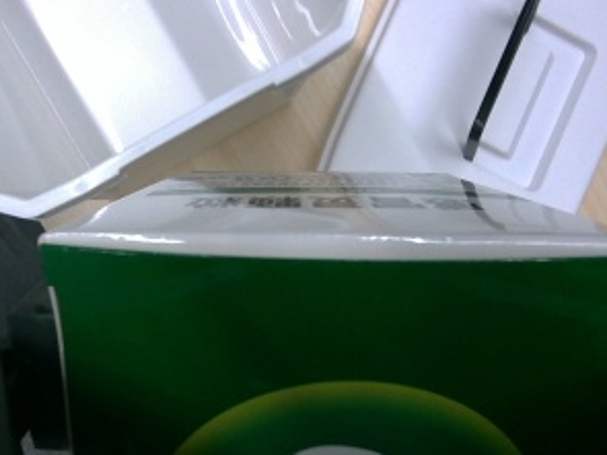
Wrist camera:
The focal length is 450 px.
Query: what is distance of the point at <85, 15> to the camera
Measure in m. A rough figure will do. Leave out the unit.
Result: 0.29
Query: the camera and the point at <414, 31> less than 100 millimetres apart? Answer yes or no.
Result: no
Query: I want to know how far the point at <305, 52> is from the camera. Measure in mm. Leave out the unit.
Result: 195
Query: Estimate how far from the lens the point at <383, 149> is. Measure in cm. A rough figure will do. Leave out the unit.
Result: 29
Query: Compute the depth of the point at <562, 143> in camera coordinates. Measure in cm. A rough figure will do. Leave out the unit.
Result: 33
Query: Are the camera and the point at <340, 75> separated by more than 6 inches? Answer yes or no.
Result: yes
